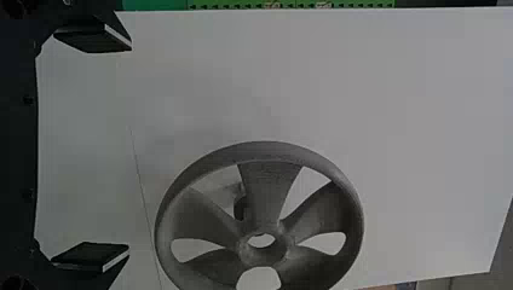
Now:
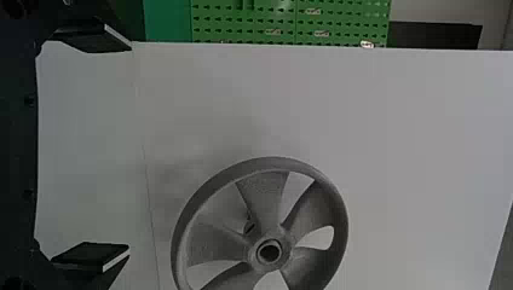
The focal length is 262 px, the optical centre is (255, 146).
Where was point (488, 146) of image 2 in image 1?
[496, 112]
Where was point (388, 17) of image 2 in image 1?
out of view
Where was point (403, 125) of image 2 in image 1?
[402, 92]
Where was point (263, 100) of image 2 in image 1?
[250, 71]
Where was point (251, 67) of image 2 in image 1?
[235, 35]
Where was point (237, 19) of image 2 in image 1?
out of view
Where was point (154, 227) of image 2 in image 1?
[148, 205]
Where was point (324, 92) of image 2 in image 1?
[315, 59]
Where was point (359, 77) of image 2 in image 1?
[353, 42]
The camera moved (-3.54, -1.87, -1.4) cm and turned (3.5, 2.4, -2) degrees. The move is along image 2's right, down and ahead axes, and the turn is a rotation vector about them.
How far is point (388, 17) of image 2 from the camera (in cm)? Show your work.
Match in image 1: out of view, so can't triangulate
Estimated depth: about 128.4 cm
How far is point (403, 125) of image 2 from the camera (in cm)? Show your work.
Match in image 1: (402, 92)
Lens distortion: small
Corrected for the turn = (402, 92) rotated by (-3.5, -2.4, 2) degrees = (388, 114)
Parallax in x = 388 - 403 = -15 px
Pixels from centre = 388 - 255 = 133 px
Depth = (focal length * move right - pixels from centre * move ahead) / parallax = (262 * (-3.54) - 133 * (-1.4)) / (-15) = (-927.48 - (-186.2)) / (-15) = -741.28 / (-15) = 49.4 cm
